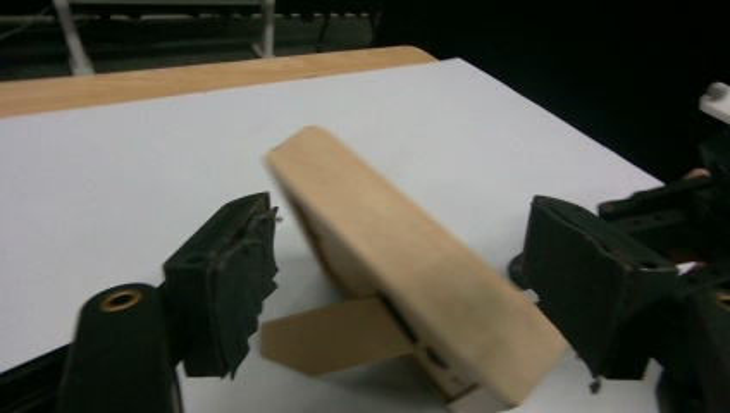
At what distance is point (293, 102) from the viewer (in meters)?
0.394

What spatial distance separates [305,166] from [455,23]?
0.809 metres

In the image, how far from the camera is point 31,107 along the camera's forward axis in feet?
1.103

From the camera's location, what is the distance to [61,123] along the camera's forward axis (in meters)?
0.300

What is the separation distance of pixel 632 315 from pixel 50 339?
0.243 meters

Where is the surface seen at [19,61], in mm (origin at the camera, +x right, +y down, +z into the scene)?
(-1400, -592, 1507)

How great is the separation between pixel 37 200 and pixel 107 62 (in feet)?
5.600

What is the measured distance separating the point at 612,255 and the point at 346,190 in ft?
0.301

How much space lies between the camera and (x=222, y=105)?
0.364m

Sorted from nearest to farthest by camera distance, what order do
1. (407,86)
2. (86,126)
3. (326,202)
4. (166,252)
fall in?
(326,202), (166,252), (86,126), (407,86)

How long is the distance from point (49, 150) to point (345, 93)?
0.277 metres

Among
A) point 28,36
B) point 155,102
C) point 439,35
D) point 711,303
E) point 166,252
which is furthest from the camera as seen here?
point 28,36

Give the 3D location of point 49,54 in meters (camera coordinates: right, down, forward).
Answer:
(-1.348, -0.652, 1.583)

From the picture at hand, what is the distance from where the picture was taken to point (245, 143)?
329mm

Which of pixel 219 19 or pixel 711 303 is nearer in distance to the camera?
pixel 711 303

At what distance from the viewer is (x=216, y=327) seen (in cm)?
6.6

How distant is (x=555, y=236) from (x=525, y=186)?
1.013ft

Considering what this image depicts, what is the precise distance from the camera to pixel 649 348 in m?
0.069

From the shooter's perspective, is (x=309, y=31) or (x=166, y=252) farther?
(x=309, y=31)

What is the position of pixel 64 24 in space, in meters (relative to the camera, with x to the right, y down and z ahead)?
(-1.036, -0.628, 1.279)

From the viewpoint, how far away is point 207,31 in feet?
6.454

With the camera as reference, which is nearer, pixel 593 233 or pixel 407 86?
pixel 593 233

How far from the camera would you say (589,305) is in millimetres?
75
